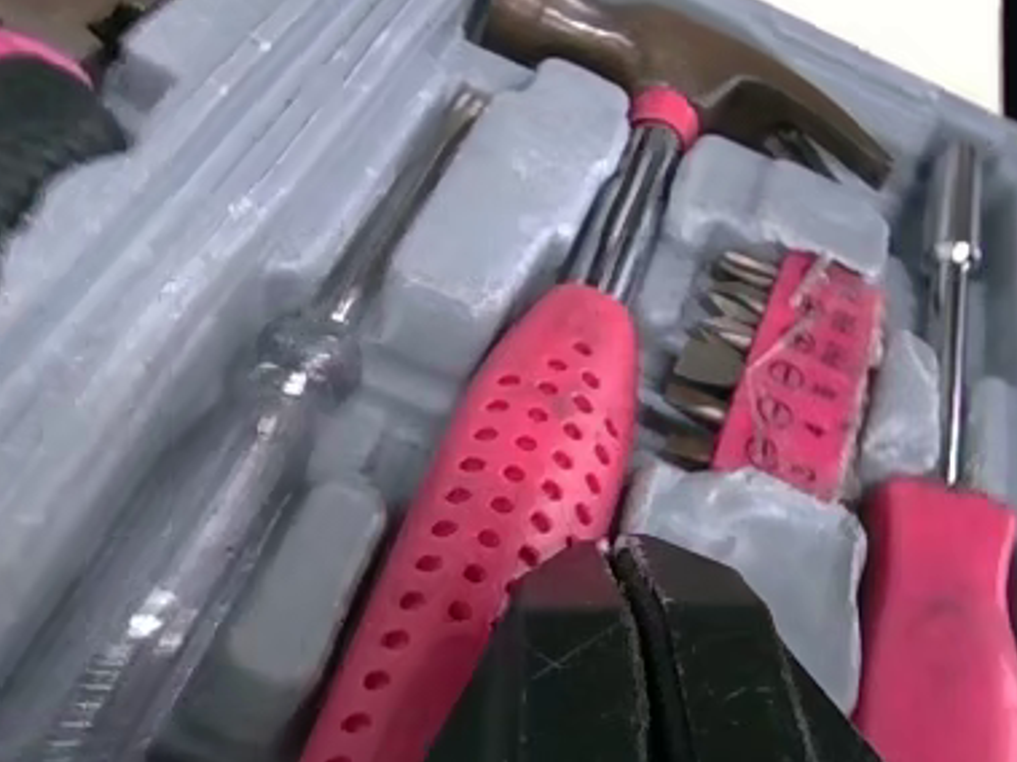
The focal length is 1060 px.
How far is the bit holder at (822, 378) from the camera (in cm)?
15.0
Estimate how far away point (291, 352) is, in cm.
13.1
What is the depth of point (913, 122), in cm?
19.9
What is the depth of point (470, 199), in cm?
15.4
